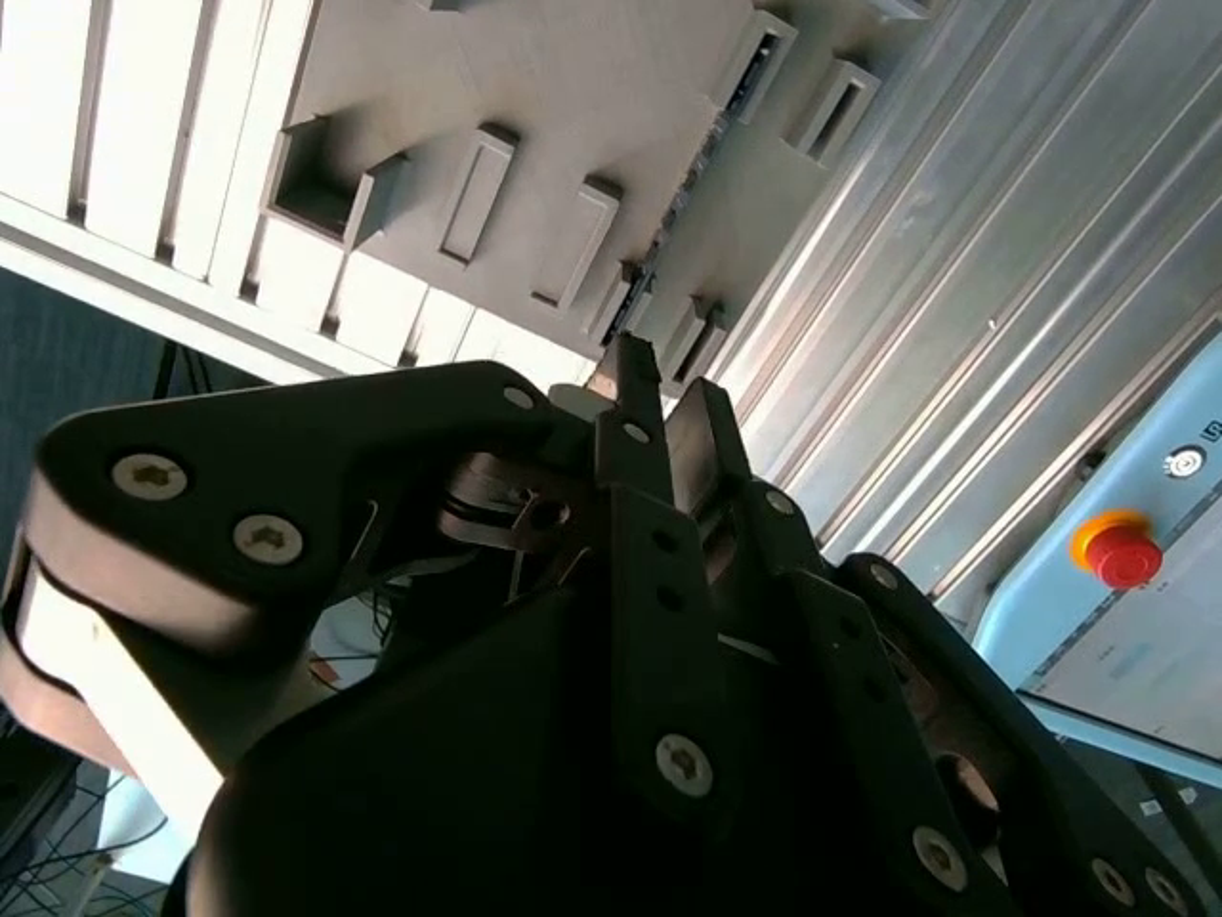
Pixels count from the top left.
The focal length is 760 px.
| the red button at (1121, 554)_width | 3.0 cm |
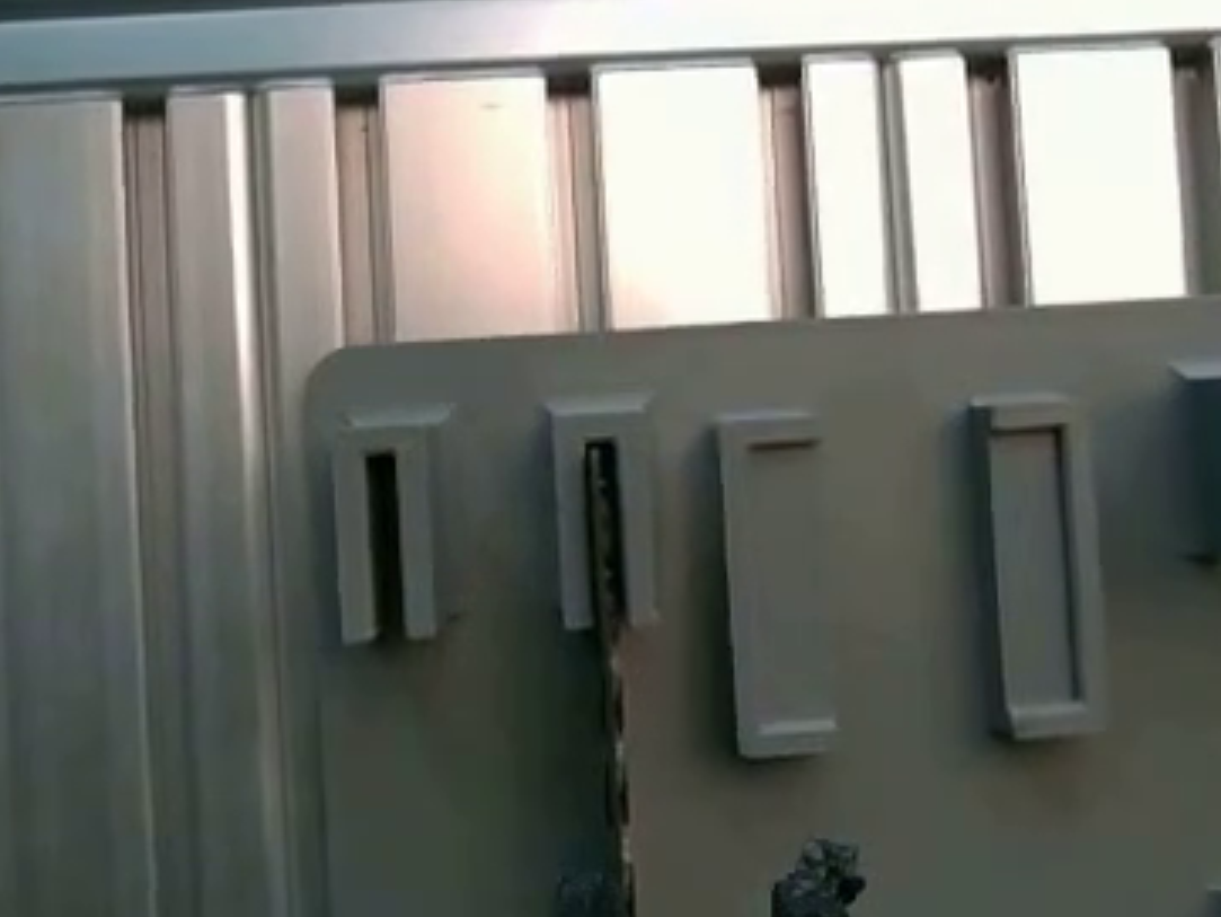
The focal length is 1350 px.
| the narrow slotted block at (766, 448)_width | 1.7 cm |
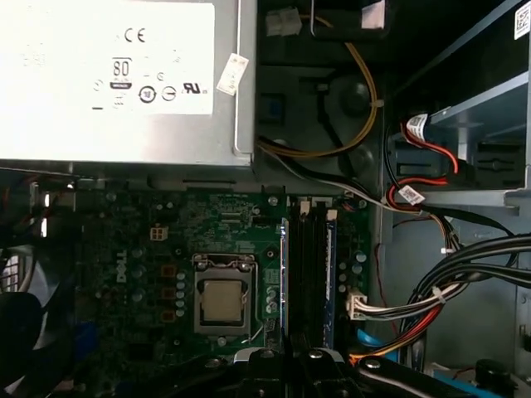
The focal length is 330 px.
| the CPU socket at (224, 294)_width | 4.6 cm |
